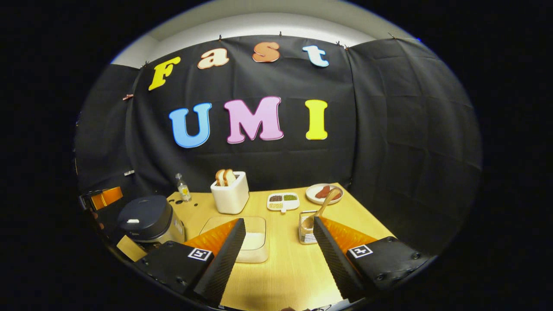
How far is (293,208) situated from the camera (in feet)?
2.03

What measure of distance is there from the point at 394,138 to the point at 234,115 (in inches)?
43.20

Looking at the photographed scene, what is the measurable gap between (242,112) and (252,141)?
8.65 inches

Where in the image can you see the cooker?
(144,217)

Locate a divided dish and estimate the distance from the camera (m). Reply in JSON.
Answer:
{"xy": [283, 201], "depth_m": 0.695}

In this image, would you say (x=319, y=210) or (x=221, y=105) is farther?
(x=221, y=105)

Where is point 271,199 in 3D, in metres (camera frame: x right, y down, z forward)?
(-0.028, 0.247, 0.718)

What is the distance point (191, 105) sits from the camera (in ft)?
2.39

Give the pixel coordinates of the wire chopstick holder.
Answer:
[306,233]

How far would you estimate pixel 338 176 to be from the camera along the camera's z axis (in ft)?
3.46

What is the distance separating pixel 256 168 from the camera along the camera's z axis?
0.91 meters

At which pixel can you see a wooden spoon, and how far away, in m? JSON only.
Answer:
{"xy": [322, 207], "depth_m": 0.417}

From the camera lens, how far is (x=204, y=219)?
0.54m

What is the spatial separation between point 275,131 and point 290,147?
15.8 centimetres

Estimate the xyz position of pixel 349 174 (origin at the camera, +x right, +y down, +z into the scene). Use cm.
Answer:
(62.7, 15.7, 107.7)

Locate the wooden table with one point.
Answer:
[280, 272]

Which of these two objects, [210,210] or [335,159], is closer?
[210,210]

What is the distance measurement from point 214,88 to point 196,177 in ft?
2.30

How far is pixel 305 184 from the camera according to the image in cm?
100.4

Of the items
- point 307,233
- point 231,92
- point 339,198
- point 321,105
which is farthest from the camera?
point 321,105

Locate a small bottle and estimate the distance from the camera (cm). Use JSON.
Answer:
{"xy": [182, 188], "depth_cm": 65.3}

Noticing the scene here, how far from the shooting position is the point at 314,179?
1.01m

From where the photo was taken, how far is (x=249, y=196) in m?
0.78
